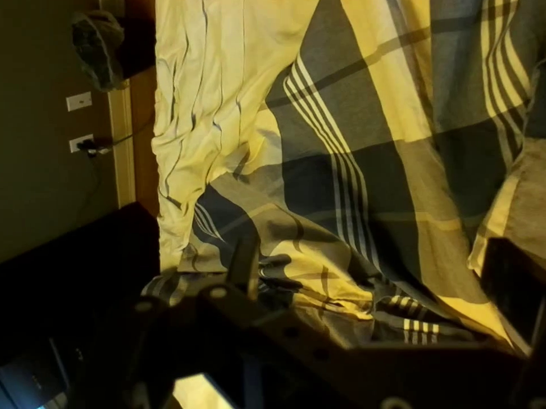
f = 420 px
Report the point-to-point distance between the point at <433, 331> and the point at <444, 107>. I need it in m. Number only. -> 0.210
Of the point at <453, 318> and the point at <73, 24>, which has the smaller depth? -> point at <453, 318>
Which one is deeper in the image, the point at <474, 147> or the point at <433, 331>? -> point at <433, 331>
